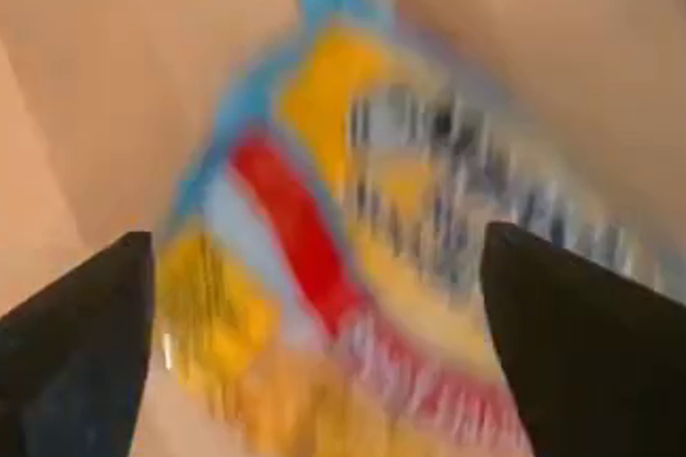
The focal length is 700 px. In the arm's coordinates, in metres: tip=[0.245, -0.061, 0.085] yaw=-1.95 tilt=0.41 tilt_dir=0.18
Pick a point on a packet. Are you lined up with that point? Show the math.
Packet: pixel (376, 151)
Going straight down, the gripper lands at: (345, 230)
Offset right in the image ≈ 0.007 m
Offset up in the image ≈ 0.019 m
Image right, in the arm's axes = (cos(yaw), sin(yaw)) = (cos(-1.95), sin(-1.95)) = (-0.370, -0.929)
Image up, in the arm's axes = (-sin(yaw), cos(yaw)) = (0.929, -0.370)
Move = offset right × image right + offset up × image up = 0.007 × (-0.370, -0.929) + 0.019 × (0.929, -0.370) = (0.015, -0.014) m
Target = tip + move = (0.245, -0.061) + (0.015, -0.014) = (0.260, -0.075) m
Distance to move = √(0.015² + (-0.014)²) = 0.021 m
Lined up (within 0.02 m)? 0.021 ≥ 0.02, so no
